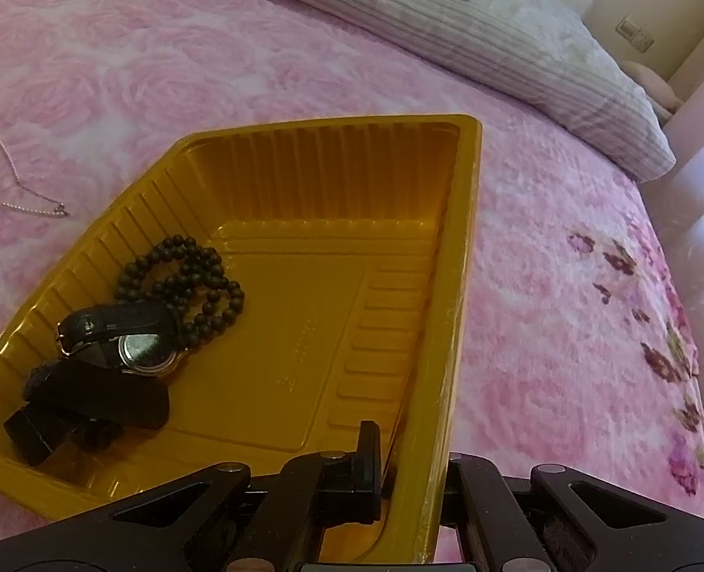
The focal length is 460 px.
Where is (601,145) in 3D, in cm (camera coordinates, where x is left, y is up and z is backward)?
(-42.4, 25.1, -70.4)

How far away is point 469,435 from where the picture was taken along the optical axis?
28.0 cm

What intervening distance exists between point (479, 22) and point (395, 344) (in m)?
0.606

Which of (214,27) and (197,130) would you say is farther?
(214,27)

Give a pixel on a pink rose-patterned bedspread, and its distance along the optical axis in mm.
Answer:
(546, 359), 350 mm

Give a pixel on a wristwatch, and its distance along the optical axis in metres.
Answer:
(137, 349), 0.210 metres

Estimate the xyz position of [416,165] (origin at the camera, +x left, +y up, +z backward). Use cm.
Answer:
(-3.8, 7.3, -27.5)

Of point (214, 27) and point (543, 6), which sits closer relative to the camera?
point (214, 27)

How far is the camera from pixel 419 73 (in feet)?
2.048

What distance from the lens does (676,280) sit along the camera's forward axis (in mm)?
1137

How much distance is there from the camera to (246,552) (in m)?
0.058

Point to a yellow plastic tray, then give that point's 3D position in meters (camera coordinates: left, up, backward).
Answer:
[451, 264], at (-0.032, 0.007, -0.150)

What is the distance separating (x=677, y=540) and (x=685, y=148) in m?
1.733

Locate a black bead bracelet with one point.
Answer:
(188, 282)

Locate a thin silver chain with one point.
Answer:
(16, 172)

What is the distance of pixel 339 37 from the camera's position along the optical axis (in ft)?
1.999

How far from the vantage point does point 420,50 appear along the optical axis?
2.126 ft

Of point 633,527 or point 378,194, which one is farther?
point 378,194

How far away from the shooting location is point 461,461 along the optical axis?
9.6cm

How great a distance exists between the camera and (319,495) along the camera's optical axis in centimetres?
8.3

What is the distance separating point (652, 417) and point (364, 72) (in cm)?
51.6

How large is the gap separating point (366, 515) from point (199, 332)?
0.558ft
